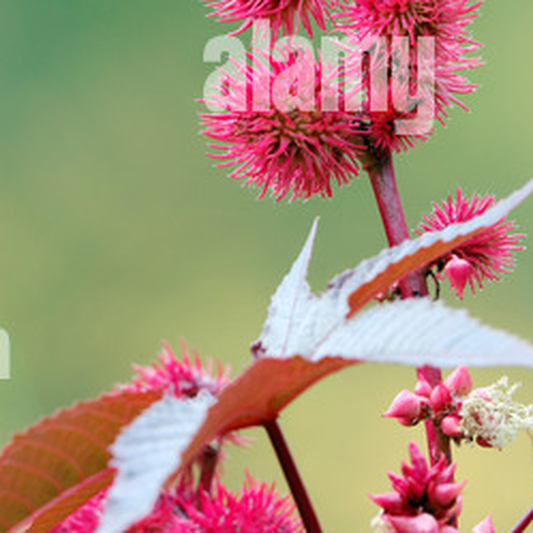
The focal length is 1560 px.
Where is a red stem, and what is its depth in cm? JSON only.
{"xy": [414, 279], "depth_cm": 31.2}
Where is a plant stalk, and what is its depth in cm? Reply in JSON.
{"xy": [298, 493], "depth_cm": 24.9}
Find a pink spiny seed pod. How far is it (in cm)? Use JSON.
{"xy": [283, 131], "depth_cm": 34.4}
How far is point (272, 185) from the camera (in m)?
0.356
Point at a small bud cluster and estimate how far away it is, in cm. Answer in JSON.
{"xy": [465, 409], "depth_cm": 29.0}
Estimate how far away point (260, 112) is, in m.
0.345
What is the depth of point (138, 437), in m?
0.217
